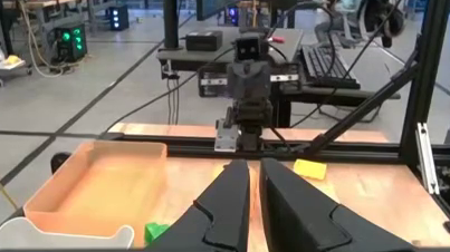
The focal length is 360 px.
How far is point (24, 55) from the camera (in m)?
4.430
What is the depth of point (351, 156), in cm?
82.2
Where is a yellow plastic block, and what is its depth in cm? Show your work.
Pixel: (317, 168)
Edge pixels: (293, 166), (325, 172)
Size in the image = √((325 − 293)² + (172 − 166)²) = 33 px
Physical size ≈ 6.7 cm
Depth = focal length × physical size / size in the image = 360 × 6.7 / 33 = 73.1 cm
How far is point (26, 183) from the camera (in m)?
2.235
